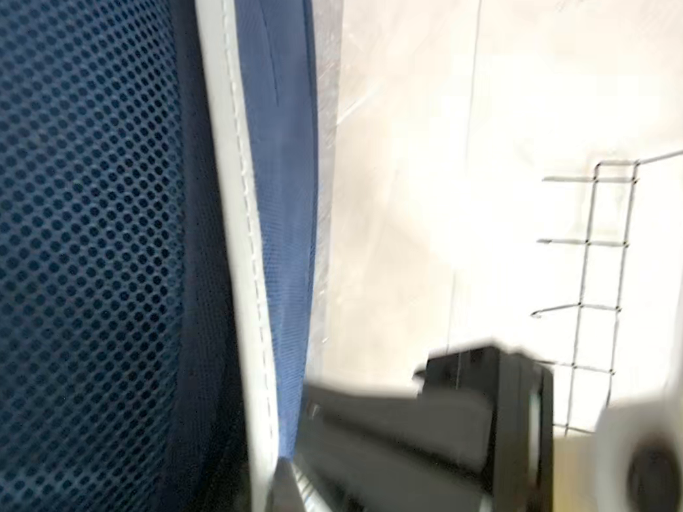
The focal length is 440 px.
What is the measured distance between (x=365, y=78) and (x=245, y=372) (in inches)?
27.53

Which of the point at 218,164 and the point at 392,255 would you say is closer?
the point at 218,164

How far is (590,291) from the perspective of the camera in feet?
2.158

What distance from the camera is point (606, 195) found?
25.38 inches

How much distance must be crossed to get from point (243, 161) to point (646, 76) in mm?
691

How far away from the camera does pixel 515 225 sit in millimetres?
679

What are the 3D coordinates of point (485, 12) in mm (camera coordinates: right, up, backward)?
(195, 323, -665)

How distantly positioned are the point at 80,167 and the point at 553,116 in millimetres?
692

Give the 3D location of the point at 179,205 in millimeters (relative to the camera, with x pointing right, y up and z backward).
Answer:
(-29, 9, -75)

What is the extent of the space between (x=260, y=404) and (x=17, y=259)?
4.8cm

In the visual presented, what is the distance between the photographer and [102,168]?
6.3 centimetres

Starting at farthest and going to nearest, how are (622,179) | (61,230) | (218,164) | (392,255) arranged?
(392,255)
(622,179)
(218,164)
(61,230)

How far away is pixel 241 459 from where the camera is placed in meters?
0.088

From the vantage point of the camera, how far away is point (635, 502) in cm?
10.0

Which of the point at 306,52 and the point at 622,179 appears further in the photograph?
the point at 622,179

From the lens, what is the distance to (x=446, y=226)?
0.705 metres

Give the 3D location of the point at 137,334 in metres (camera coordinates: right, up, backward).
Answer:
(-0.035, -0.013, -0.070)

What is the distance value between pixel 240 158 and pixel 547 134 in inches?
25.90

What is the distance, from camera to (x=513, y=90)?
0.664 m

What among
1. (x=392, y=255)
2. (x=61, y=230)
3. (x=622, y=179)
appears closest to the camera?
(x=61, y=230)

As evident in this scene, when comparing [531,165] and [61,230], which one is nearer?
[61,230]

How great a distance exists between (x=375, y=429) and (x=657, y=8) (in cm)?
68.5

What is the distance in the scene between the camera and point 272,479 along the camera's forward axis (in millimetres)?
80
